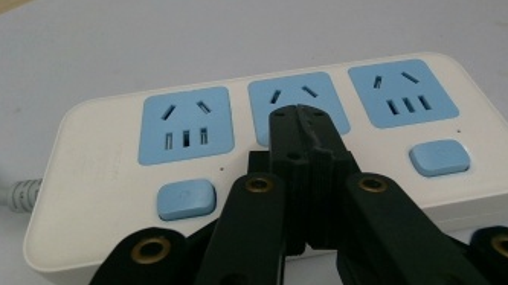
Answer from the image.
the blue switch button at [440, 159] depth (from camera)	10.9 centimetres.
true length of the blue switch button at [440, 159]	1.9 centimetres.
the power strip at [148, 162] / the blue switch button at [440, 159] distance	9.9 centimetres.
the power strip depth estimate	11.6 centimetres.
